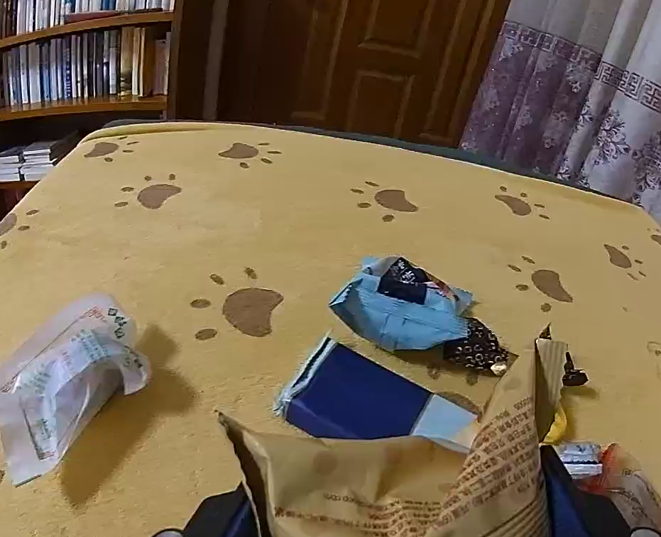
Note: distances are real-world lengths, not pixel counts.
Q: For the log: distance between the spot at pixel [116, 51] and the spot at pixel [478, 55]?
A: 109.8 centimeters
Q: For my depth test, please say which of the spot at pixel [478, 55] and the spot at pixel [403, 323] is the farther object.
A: the spot at pixel [478, 55]
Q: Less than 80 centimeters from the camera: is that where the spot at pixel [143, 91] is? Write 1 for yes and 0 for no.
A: 0
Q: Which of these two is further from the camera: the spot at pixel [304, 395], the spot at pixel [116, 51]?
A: the spot at pixel [116, 51]
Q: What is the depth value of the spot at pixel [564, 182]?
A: 54.5 centimeters
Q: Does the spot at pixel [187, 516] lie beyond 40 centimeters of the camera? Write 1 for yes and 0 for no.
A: 0
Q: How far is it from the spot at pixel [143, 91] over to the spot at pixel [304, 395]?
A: 123.1 centimeters
